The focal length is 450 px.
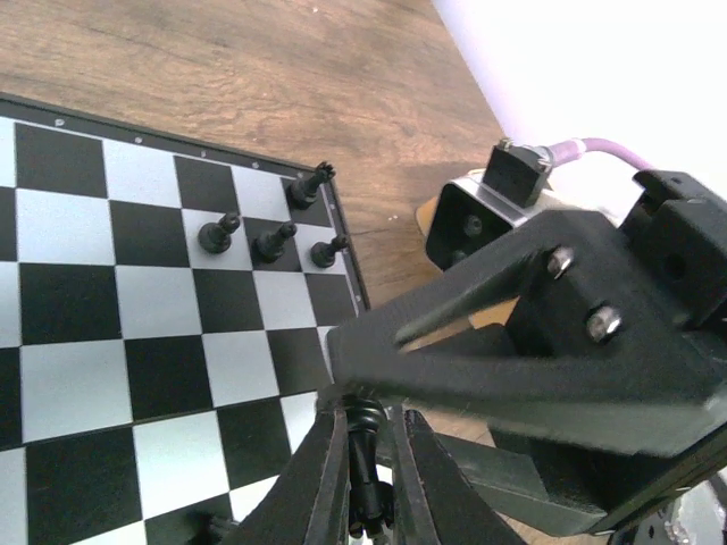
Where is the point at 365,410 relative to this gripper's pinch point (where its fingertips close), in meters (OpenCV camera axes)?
(-0.001, -0.005, 0.005)

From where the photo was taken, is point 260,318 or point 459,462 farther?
point 260,318

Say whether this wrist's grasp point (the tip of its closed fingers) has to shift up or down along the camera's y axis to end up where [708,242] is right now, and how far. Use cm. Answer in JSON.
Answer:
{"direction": "up", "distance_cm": 4.2}

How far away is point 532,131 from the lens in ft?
2.145

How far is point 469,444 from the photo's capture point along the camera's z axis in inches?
4.89

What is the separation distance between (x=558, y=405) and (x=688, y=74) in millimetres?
622

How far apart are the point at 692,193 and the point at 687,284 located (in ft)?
0.087

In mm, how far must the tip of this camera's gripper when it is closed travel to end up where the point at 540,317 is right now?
59

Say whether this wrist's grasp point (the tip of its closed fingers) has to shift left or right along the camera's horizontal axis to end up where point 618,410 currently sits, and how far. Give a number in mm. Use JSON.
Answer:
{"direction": "right", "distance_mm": 49}

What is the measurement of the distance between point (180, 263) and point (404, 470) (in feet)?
0.541

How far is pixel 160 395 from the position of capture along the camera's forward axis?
0.171 meters

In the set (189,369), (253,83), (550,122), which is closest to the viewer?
(189,369)

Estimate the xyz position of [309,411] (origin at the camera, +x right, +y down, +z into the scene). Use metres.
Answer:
(-0.028, 0.064, 0.212)

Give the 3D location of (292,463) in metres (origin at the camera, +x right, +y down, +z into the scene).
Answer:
(-0.012, 0.030, 0.070)

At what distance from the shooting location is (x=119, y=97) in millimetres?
237

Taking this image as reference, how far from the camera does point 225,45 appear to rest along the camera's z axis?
311mm

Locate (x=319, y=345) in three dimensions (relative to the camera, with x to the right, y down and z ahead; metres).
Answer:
(-0.025, 0.036, 0.233)

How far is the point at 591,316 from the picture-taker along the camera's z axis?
10.5cm

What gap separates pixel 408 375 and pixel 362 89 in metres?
0.375

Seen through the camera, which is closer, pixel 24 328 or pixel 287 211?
pixel 24 328

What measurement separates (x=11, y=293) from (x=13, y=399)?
0.037 meters

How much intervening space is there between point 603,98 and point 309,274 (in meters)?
0.540

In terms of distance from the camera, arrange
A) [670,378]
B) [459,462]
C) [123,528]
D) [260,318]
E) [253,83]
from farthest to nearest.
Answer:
[253,83], [260,318], [123,528], [459,462], [670,378]

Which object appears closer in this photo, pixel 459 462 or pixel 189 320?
pixel 459 462

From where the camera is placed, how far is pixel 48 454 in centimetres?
14.1

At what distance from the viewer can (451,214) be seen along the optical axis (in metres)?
0.188

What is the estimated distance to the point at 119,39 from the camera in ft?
0.830
